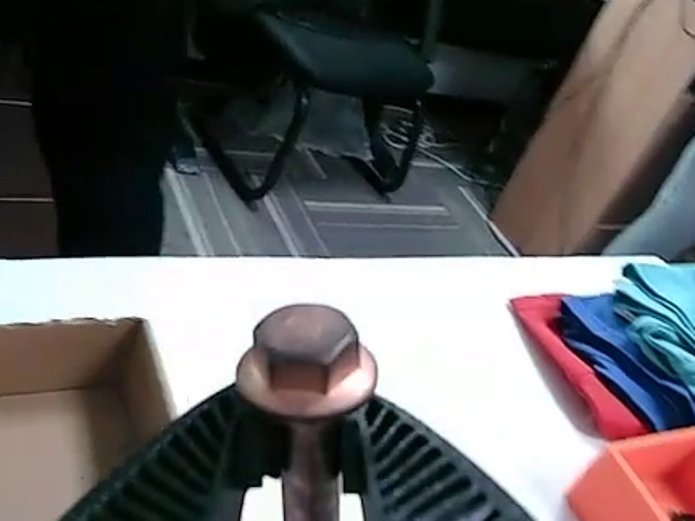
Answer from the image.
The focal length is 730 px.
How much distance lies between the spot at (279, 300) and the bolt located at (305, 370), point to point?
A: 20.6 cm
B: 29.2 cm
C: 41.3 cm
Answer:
C
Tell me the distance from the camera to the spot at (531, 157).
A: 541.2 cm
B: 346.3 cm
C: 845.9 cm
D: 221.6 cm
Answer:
D
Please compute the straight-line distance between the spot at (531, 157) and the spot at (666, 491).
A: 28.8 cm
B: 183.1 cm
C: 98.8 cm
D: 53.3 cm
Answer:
B
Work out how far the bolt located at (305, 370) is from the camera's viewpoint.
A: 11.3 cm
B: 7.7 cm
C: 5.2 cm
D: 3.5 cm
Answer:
A
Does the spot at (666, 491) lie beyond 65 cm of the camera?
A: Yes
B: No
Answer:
B
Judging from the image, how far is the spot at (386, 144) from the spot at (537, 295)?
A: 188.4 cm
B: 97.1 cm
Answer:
A
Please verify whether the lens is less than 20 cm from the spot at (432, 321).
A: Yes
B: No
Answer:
B
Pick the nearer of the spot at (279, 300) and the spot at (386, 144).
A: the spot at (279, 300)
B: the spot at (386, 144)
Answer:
A
